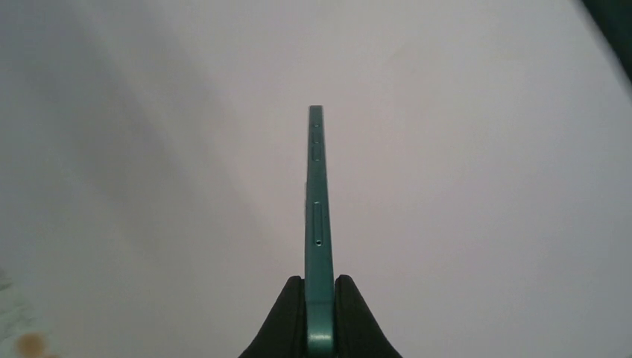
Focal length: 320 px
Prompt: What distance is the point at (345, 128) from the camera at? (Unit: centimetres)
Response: Approximately 47.3 cm.

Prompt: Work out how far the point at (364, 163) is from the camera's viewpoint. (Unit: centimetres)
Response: Looks like 47.6 cm.

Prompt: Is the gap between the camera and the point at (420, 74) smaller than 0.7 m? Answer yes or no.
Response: yes

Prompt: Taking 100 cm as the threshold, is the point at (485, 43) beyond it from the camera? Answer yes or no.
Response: no

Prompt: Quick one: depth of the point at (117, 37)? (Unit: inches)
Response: Somewhere near 18.7 in.

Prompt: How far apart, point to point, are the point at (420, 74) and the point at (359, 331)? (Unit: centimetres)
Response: Just about 46.4 cm.

